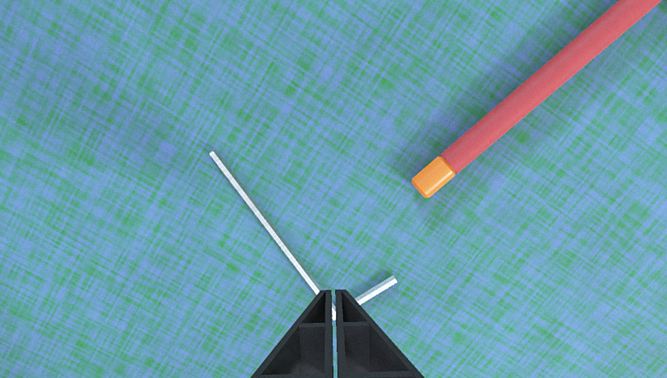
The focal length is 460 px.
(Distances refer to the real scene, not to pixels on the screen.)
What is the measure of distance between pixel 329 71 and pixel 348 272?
0.074m

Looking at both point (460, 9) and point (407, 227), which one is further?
point (407, 227)

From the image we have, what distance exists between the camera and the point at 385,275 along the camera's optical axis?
0.576 feet

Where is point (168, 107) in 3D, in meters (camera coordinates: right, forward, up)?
(-0.056, 0.157, 0.028)

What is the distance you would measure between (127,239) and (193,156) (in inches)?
1.60

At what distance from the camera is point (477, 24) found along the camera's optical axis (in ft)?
0.497

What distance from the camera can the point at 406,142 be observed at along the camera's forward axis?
0.162 metres

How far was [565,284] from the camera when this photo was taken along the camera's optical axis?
178 millimetres

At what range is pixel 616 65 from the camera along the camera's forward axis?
156 millimetres

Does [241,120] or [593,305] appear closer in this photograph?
[241,120]

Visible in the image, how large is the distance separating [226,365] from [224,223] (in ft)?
0.197

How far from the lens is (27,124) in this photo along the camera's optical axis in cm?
15.7

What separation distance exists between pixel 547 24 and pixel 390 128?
0.201 ft

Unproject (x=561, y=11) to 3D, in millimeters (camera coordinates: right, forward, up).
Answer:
(75, 151, 58)

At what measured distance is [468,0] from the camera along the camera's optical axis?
150 millimetres

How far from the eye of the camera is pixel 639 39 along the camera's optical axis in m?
0.154

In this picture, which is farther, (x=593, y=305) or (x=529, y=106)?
(x=593, y=305)
